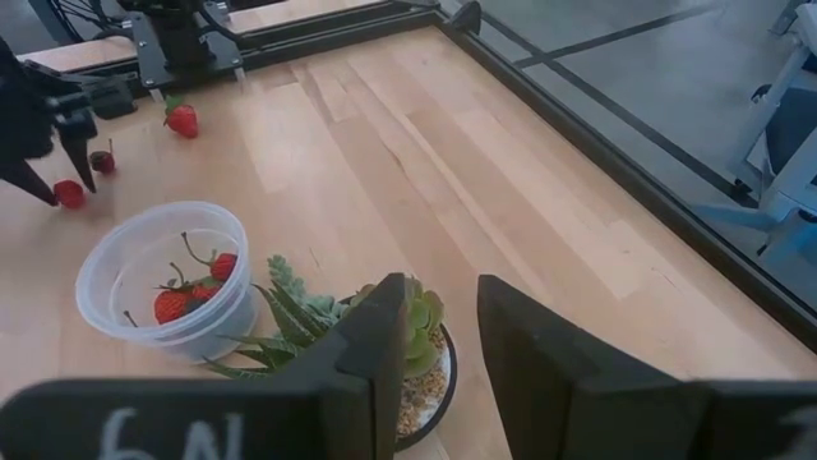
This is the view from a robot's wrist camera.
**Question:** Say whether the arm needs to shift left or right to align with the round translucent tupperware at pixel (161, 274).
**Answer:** left

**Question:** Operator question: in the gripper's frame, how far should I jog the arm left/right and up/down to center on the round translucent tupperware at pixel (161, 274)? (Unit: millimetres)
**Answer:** left: 203, down: 88

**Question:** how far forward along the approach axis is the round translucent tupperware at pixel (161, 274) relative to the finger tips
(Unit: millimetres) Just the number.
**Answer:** 191

